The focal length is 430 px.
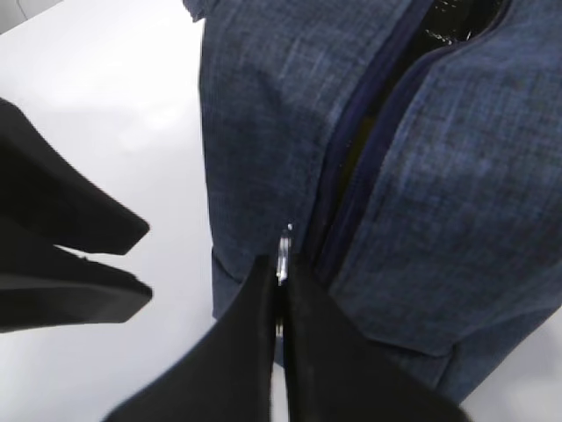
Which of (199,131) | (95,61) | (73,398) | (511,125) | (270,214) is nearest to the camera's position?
(511,125)

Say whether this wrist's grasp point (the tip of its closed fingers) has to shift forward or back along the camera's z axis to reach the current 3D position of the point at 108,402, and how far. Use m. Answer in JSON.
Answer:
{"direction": "forward", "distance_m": 0.120}

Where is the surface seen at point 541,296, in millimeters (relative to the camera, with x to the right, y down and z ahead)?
(70, 27, 117)

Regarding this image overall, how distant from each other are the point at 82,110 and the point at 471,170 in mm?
453

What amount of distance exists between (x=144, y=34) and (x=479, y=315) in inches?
22.09

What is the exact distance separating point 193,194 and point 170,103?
14.3 centimetres

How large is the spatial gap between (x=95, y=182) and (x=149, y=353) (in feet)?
0.587

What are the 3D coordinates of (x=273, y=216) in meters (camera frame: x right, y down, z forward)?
(-0.003, 0.007, 0.139)

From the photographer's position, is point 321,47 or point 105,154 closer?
point 321,47

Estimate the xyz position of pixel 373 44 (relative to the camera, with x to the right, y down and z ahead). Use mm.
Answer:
(23, -39, 111)

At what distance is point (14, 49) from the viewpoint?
24.21 inches

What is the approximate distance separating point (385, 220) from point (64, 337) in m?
0.246

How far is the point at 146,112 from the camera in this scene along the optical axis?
17.25 inches

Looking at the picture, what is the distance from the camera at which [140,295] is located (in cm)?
13.8

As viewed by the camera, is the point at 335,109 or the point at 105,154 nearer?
the point at 335,109

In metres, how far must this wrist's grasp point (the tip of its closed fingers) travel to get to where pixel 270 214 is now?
0.027

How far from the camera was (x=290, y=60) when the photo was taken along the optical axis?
111mm

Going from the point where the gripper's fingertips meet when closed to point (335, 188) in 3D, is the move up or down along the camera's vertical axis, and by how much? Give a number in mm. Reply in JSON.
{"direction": "up", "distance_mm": 27}

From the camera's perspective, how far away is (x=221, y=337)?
80mm

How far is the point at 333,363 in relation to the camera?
0.233 ft

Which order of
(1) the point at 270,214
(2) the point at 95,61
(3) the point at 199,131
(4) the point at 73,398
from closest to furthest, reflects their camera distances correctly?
(1) the point at 270,214 → (4) the point at 73,398 → (3) the point at 199,131 → (2) the point at 95,61

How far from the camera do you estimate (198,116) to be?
1.372 ft

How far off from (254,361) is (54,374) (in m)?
0.241

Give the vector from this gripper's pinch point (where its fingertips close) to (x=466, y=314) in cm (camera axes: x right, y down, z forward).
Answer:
(5.4, 0.9, 0.4)

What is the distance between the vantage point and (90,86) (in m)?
0.497

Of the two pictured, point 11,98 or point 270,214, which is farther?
point 11,98

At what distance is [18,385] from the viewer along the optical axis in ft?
0.842
